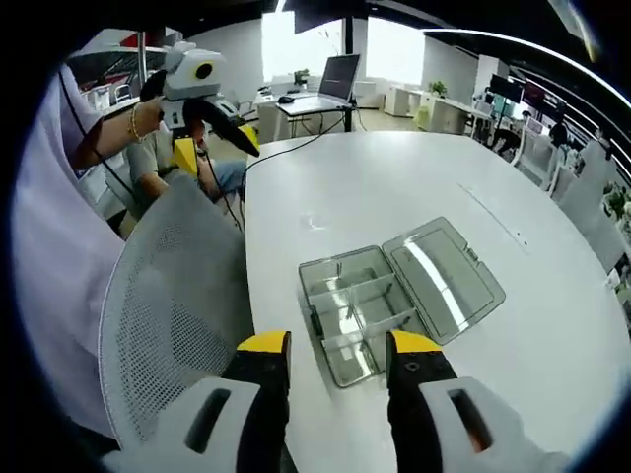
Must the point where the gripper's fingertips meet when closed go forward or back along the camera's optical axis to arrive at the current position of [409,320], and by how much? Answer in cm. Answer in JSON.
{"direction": "forward", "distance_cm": 8.8}

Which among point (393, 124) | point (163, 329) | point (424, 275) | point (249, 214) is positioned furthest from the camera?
point (393, 124)

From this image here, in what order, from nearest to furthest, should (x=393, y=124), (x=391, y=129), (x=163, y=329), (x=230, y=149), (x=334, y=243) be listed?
(x=163, y=329) < (x=334, y=243) < (x=230, y=149) < (x=391, y=129) < (x=393, y=124)

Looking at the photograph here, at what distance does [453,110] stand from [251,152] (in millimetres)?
4527

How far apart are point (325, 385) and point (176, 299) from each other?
20.9cm

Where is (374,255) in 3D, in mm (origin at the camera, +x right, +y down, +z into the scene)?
(61, 22, 290)

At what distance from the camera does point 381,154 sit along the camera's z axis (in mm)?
629

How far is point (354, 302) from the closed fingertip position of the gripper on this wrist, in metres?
0.149

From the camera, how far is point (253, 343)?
0.087 metres

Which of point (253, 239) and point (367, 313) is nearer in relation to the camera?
point (367, 313)

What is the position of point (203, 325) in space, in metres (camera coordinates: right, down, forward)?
(-0.164, 0.110, 0.215)

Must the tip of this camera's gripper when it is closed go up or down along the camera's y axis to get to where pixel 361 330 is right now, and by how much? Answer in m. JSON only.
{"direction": "down", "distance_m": 0.042}

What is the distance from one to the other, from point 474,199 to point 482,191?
0.084 meters

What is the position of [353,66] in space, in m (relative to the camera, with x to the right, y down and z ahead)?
(0.091, -0.715, 0.631)

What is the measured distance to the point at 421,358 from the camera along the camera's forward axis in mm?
75

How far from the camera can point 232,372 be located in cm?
6.3

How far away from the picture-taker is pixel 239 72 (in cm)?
299.4

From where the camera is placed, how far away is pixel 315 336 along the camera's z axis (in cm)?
24.7

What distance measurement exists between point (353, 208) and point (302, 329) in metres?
0.265

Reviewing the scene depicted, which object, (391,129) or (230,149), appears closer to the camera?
(230,149)

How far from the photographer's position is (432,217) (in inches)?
16.17

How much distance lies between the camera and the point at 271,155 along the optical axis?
62.6 centimetres

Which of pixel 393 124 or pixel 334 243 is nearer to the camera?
pixel 334 243

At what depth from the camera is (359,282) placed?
0.301m

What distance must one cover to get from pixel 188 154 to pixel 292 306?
0.757 ft

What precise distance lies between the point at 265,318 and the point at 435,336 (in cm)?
21.7

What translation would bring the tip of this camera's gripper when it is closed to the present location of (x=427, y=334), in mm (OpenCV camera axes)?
(97, 51, 72)
